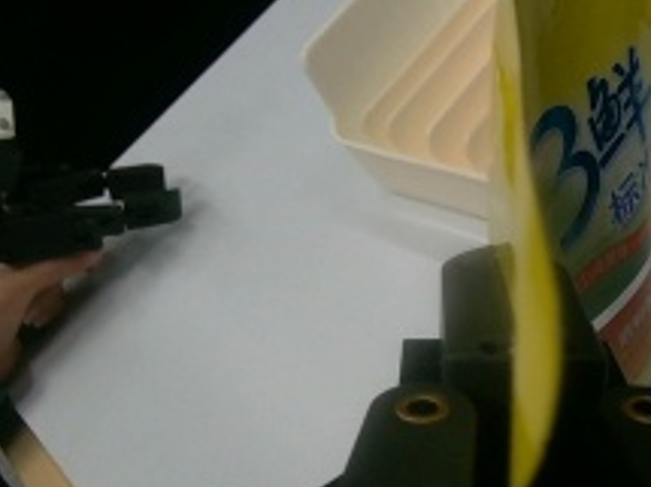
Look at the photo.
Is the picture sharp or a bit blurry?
It is a bit blurry, with soft edges and little fine detail.
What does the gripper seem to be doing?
Holding or moving a snack bag.
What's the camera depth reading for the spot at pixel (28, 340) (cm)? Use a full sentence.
In this image, the depth of the spot at pixel (28, 340) is roughly 52.1 cm.
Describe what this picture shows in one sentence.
A dark gripper holds a yellow package with Chinese writing over a pale table, with a cream ridged container behind it and a hand near another dark device on the left.
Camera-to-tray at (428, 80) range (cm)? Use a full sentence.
From the viewpoint of this photo, the tray at (428, 80) is 37.3 cm away.
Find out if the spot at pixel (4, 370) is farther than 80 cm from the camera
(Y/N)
N
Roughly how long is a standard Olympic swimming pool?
An Olympic swimming pool is 50 metres long.
